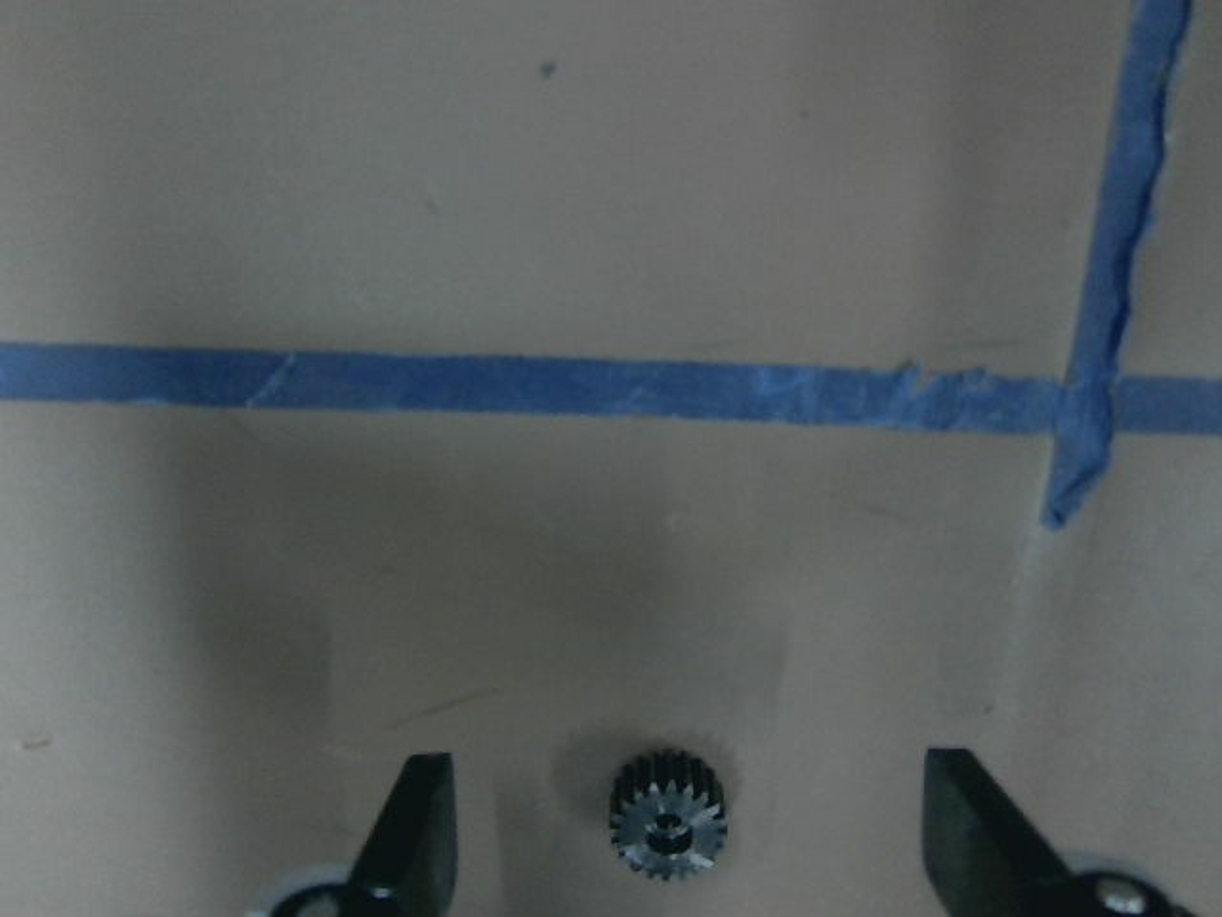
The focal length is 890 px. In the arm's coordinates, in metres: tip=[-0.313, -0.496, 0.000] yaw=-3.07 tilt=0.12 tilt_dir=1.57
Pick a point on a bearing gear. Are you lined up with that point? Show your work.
Bearing gear: at (669, 820)
Going straight down, the gripper lands at: (682, 753)
Offset right in the image ≈ -0.003 m
Offset up in the image ≈ -0.012 m
Image right, in the arm's axes = (cos(yaw), sin(yaw)) = (cos(-3.07), sin(-3.07)) = (-0.997, -0.072)
Image up, in the arm's axes = (-sin(yaw), cos(yaw)) = (0.072, -0.997)
Move = offset right × image right + offset up × image up = -0.003 × (-0.997, -0.072) + (-0.012) × (0.072, -0.997) = (0.002, 0.012) m
Goal = tip + move = (-0.313, -0.496) + (0.002, 0.012) = (-0.311, -0.484) m
Distance to move = √(0.002² + 0.012²) = 0.012 m
Lined up (within 0.02 m)? 0.012 < 0.02, so yes
